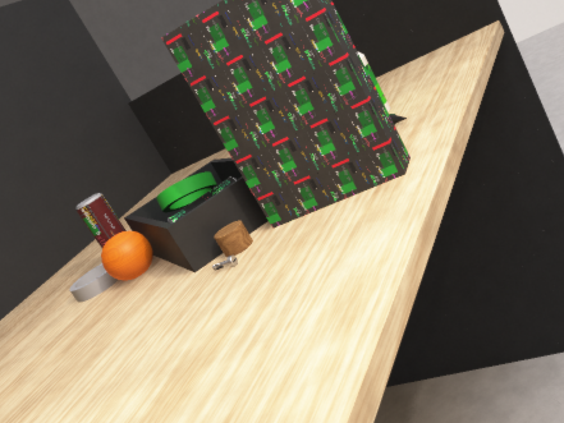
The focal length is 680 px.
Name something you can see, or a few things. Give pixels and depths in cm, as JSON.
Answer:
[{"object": "box", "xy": [289, 93], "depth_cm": 85.6}, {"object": "cylinder", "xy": [233, 238], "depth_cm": 91.8}]

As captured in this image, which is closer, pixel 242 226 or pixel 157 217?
pixel 242 226

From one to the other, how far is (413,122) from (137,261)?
48.7cm

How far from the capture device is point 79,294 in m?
1.131

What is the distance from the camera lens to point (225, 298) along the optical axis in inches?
31.23

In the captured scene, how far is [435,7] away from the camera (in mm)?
1493

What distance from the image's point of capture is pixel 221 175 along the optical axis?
4.084 ft

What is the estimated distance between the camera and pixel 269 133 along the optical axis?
88.7cm

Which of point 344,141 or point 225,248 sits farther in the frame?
point 225,248

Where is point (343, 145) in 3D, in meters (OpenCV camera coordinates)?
(0.078, -0.085, 0.865)

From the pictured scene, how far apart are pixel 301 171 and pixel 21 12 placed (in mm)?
1113

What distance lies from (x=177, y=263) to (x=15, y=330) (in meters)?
0.388

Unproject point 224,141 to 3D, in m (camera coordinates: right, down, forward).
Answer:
(-0.077, -0.094, 0.909)

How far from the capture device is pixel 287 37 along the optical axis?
0.826 m

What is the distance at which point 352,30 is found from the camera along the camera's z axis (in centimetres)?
158.0

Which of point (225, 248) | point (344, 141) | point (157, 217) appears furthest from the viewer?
point (157, 217)

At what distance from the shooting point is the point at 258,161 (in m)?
0.908

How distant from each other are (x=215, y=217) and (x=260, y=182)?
90 millimetres
